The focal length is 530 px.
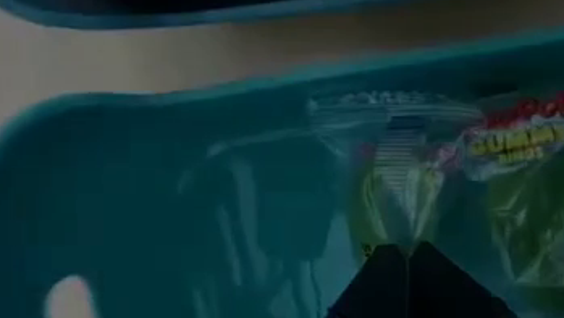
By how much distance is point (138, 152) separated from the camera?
122 mm

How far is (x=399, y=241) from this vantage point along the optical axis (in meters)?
0.12

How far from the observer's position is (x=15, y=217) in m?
0.10

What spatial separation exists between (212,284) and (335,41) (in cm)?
7.0

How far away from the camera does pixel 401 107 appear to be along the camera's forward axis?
121mm

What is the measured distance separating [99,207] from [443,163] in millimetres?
77

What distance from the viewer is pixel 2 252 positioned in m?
0.10

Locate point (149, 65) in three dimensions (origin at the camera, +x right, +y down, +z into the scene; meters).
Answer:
(-0.035, -0.025, 0.148)

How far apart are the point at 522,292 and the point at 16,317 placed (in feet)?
0.36

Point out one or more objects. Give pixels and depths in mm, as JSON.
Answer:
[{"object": "pale green candy packet", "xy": [543, 220], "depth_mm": 118}]

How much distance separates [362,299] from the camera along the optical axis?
0.255ft

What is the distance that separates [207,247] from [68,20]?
2.69 inches

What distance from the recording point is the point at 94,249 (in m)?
0.12

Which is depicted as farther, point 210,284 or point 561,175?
point 210,284

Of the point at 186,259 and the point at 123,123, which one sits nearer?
the point at 123,123

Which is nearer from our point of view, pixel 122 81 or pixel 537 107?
pixel 537 107

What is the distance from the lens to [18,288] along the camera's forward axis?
10.2 cm

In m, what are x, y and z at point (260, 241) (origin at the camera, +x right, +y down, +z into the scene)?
(-0.005, 0.022, 0.139)
